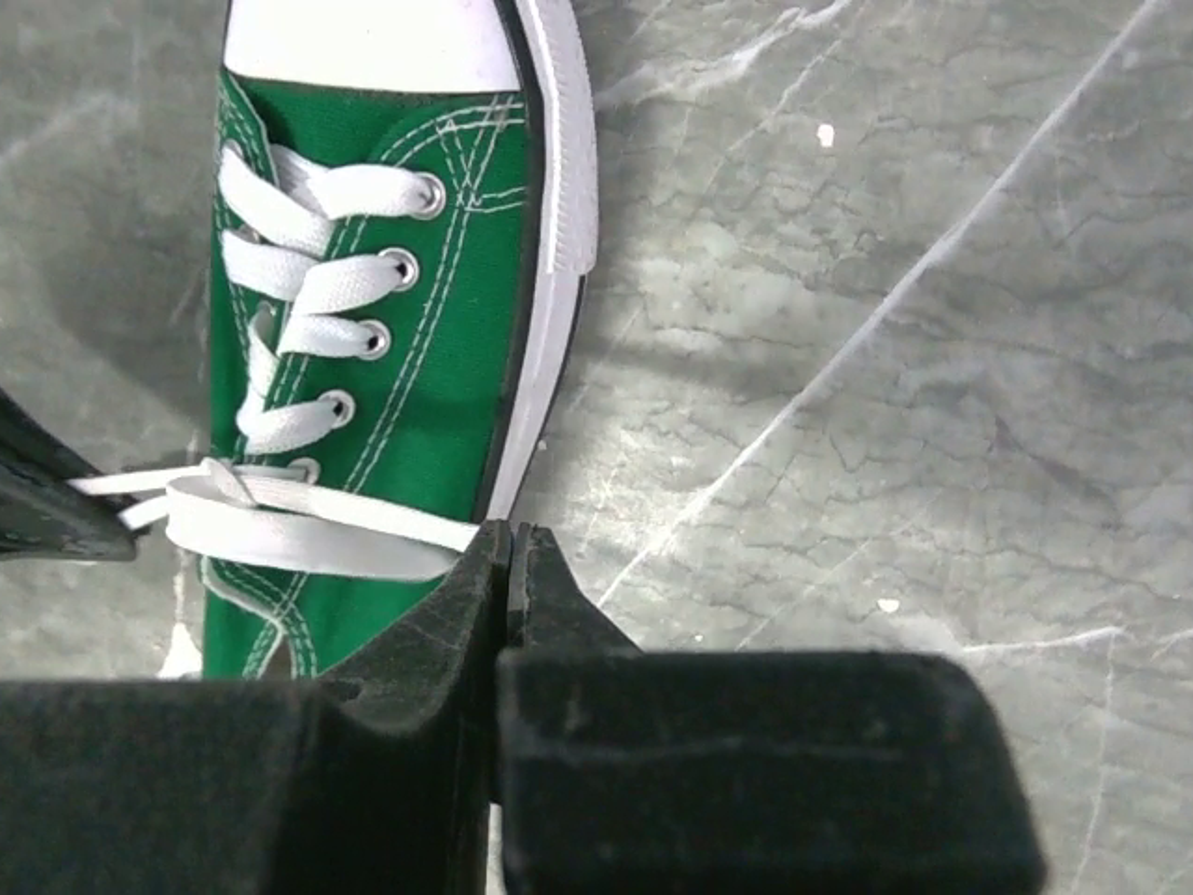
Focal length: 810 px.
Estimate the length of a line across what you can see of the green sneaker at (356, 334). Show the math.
True size ~ 8.4 cm
Edges: (210, 315), (562, 361)
Apparent size = sqrt((562 - 210)**2 + (361 - 315)**2) = 355 px
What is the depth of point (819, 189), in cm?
17.6
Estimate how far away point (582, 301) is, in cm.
19.9
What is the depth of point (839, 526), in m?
0.192
